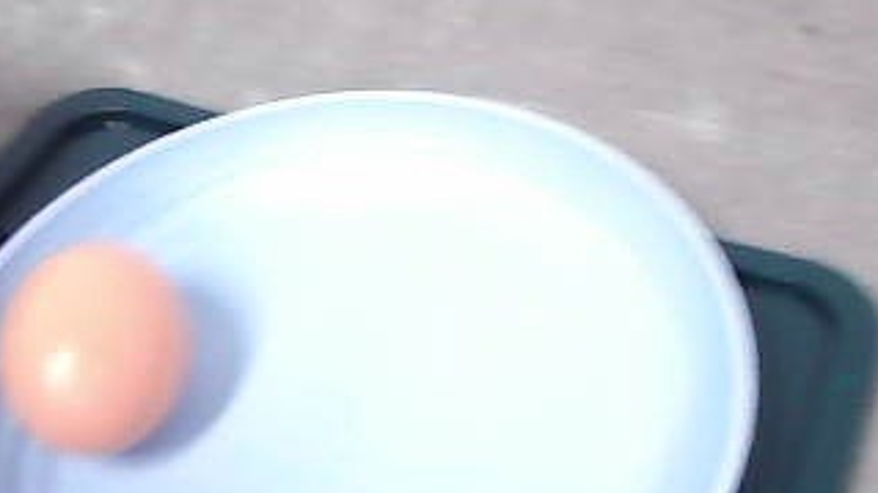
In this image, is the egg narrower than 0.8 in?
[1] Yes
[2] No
[2] No
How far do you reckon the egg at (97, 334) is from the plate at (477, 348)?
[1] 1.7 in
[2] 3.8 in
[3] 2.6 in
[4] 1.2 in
[2] 3.8 in
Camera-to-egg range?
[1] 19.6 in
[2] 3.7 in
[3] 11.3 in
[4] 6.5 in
[3] 11.3 in
